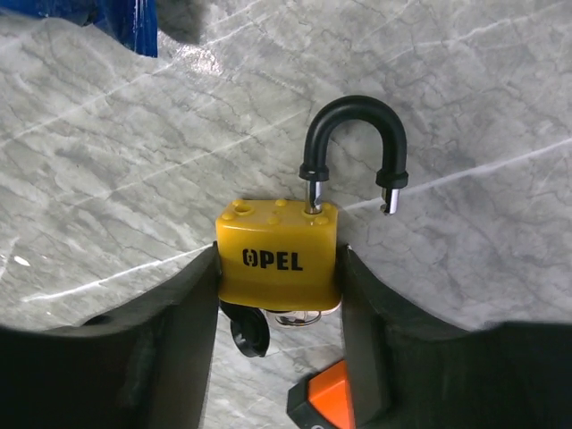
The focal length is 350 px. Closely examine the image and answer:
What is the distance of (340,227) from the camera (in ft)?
0.48

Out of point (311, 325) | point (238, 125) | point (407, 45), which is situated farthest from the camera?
point (311, 325)

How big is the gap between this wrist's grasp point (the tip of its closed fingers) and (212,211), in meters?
0.04

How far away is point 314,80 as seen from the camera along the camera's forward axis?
119 millimetres

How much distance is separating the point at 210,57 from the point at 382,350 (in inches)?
4.18

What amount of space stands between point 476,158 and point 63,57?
0.505 feet

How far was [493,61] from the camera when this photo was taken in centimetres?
10.9

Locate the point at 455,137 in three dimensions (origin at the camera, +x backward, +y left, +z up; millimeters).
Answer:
(-122, -57, 26)

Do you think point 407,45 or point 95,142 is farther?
point 95,142

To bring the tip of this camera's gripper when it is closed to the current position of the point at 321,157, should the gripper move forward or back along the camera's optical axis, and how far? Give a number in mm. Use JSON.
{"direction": "back", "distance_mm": 29}

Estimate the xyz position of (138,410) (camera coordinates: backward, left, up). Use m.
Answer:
(-0.068, 0.030, -0.039)

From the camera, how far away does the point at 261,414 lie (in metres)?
0.23

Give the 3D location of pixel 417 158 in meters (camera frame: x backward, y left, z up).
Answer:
(-0.128, -0.046, 0.020)

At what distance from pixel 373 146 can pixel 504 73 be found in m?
0.05

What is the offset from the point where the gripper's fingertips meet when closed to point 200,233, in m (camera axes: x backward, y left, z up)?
(-0.009, 0.036, 0.009)

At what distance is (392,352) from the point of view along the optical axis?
58 mm

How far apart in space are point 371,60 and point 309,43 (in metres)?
0.02

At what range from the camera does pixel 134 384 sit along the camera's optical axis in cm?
6.1

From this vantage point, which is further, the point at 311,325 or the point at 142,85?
the point at 311,325

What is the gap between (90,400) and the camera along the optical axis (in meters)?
0.05

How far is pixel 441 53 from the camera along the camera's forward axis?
4.32 inches

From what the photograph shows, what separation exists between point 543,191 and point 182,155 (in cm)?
13.7

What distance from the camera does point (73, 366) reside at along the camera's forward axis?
0.160 ft

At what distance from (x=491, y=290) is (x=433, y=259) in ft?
0.10

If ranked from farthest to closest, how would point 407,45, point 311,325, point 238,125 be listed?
1. point 311,325
2. point 238,125
3. point 407,45

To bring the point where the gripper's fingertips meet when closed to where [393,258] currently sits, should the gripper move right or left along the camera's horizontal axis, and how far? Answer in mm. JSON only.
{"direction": "right", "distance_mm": 49}
